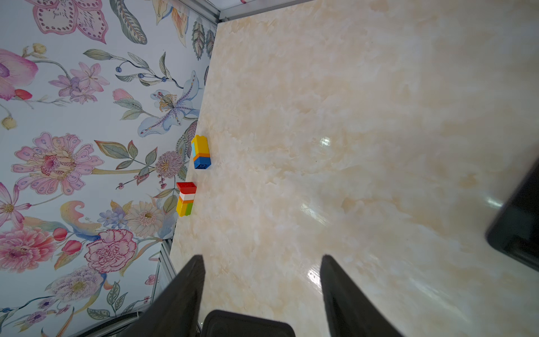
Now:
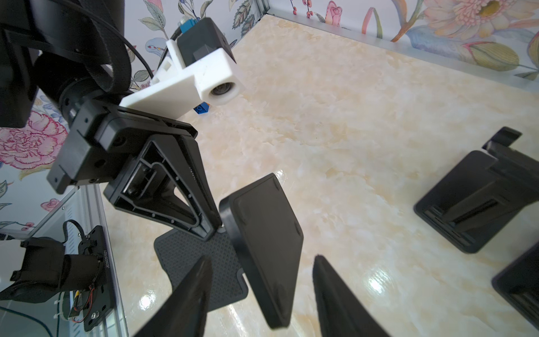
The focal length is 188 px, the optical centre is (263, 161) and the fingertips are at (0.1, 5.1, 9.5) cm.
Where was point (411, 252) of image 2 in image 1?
[503, 310]
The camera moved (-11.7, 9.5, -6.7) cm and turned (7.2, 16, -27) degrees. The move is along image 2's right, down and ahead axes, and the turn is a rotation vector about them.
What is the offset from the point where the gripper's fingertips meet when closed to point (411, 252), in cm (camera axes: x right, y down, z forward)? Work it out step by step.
Same point in image 1: (503, 310)
Lens distortion: small
Without the rotation = (503, 310) rotated by (-7.2, -16, 27) degrees = (340, 389)
Disparity in y = 389 - 252 = 137 px
Pixels from centre = 389 - 161 = 228 px
Depth = (focal length * move down - pixels from centre * move ahead) / disparity = (188 * 9.5 - 228 * (-6.7)) / 137 = (1786 - (-1527.6)) / 137 = 3313.6 / 137 = 24.2 cm
Right of the camera ~ 19.1 cm
Down from the camera ~ 10.9 cm
Offset = (right, down, depth) - fingertips = (19.1, 10.9, 24.2) - (0.1, 5.1, 9.5) = (19.0, 5.8, 14.7) cm
Between the fingers? no
